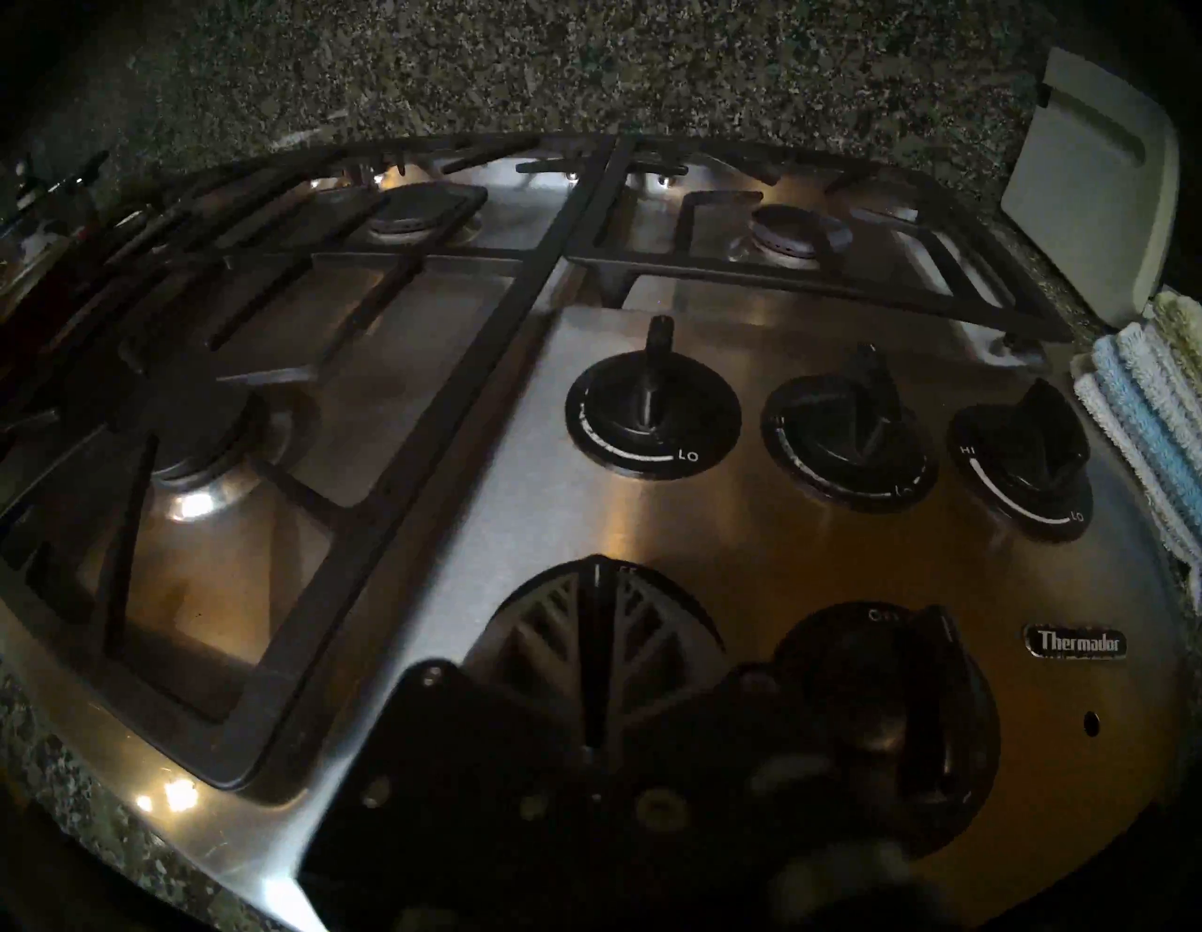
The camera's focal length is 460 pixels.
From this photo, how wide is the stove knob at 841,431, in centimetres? 4.3
